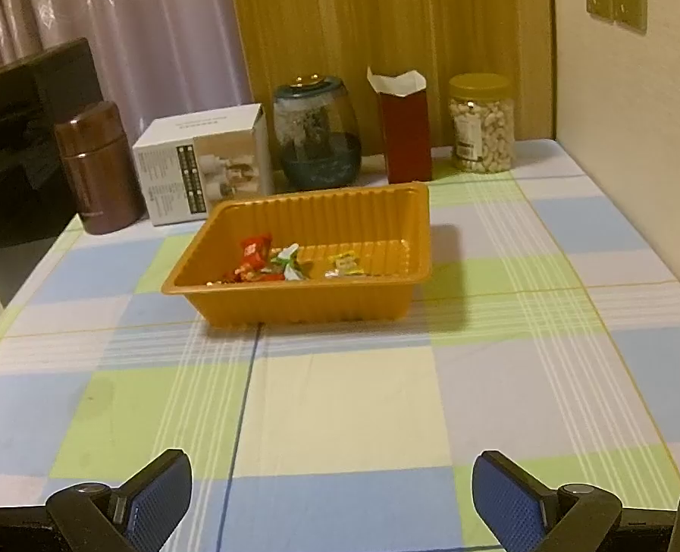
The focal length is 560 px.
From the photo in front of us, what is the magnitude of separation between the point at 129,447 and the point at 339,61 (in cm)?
67.1

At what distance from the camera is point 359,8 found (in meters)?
0.83

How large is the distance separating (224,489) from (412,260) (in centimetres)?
33.7

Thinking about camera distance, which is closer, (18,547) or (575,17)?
(18,547)

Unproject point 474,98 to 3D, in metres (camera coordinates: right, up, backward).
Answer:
(0.196, 0.262, -0.793)

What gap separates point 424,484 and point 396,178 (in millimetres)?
537

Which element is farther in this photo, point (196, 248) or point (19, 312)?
point (19, 312)

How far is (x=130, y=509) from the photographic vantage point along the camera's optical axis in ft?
0.28

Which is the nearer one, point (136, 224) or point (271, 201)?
point (271, 201)

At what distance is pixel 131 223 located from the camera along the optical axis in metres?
0.87

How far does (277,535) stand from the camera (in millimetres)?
374

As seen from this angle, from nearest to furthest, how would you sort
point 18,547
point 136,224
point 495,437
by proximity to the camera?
point 18,547 < point 495,437 < point 136,224

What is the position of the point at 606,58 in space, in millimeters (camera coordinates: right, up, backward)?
(362, 304, -679)

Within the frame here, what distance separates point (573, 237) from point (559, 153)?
0.28 m

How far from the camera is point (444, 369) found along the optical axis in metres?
0.50

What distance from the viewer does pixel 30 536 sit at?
0.247ft

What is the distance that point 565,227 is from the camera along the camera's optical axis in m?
0.69

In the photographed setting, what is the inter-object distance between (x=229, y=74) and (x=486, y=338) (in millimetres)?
1401

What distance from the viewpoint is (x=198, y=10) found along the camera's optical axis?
5.105ft

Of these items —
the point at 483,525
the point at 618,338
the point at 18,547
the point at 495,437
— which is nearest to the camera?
the point at 18,547

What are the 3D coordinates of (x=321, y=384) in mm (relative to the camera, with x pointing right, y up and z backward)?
(-16, -98, -510)

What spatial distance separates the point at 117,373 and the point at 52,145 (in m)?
0.67

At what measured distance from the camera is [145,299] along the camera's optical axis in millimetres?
674
